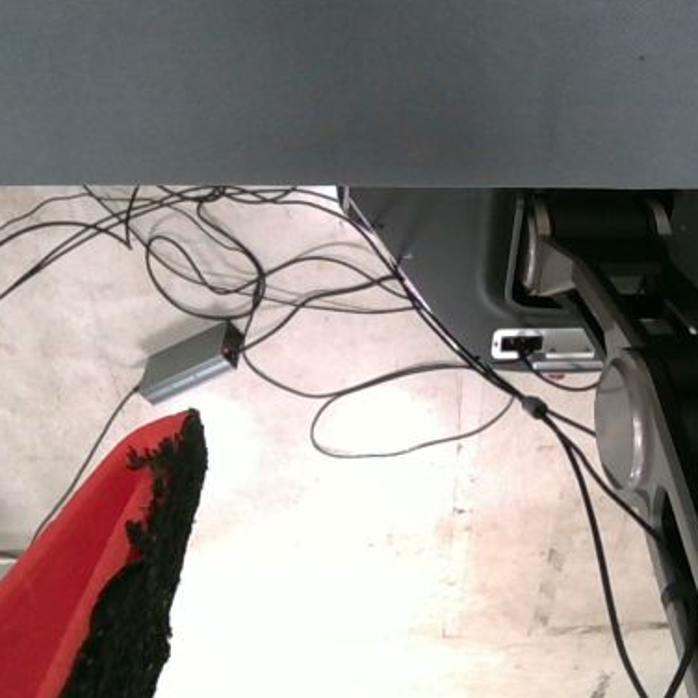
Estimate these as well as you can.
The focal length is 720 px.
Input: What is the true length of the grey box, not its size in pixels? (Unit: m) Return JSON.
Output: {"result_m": 0.2}
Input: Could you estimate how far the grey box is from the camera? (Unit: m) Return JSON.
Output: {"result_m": 1.4}
